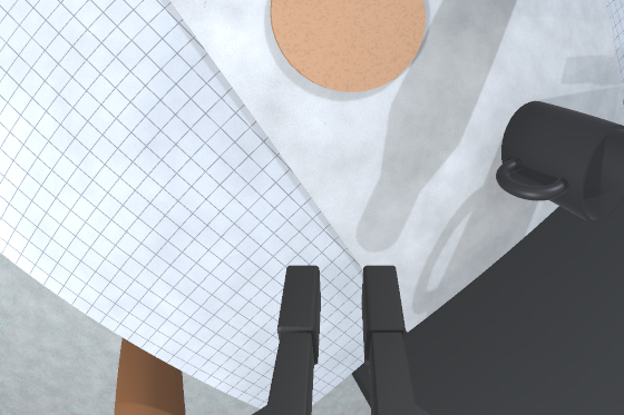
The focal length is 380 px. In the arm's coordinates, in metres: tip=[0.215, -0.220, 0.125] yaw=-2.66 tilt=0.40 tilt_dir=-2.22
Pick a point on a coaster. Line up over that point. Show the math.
Coaster: pixel (348, 32)
Where the gripper would land: (254, 155)
Gap right in the picture ≈ 0.058 m
Gap up in the picture ≈ 0.074 m
Picture right, in the arm's axes = (cos(yaw), sin(yaw)) = (cos(-2.66), sin(-2.66)) = (-0.886, -0.463)
Picture up, in the arm's axes = (-sin(yaw), cos(yaw)) = (0.463, -0.886)
Move = gap right · picture right + gap up · picture up = 0.058 · (-0.886, -0.463) + 0.074 · (0.463, -0.886) = (-0.017, -0.092) m
Goal = tip + move = (0.215, -0.220) + (-0.017, -0.092) = (0.198, -0.312) m
Length of the move = √((-0.017)² + (-0.092)²) = 0.094 m
Lined up before the move (within 0.02 m)? 0.094 ≥ 0.02, so no
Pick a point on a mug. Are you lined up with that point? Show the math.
Mug: pixel (565, 159)
Where the gripper would land: (254, 155)
Gap right in the picture ≈ 0.198 m
Gap up in the picture ≈ 0.003 m
Picture right, in the arm's axes = (cos(yaw), sin(yaw)) = (cos(-2.66), sin(-2.66)) = (-0.886, -0.463)
Picture up, in the arm's axes = (-sin(yaw), cos(yaw)) = (0.463, -0.886)
Move = gap right · picture right + gap up · picture up = 0.198 · (-0.886, -0.463) + 0.003 · (0.463, -0.886) = (-0.174, -0.094) m
Goal = tip + move = (0.215, -0.220) + (-0.174, -0.094) = (0.041, -0.314) m
Length of the move = √((-0.174)² + (-0.094)²) = 0.198 m
Lined up (within 0.02 m)? 0.198 ≥ 0.02, so no
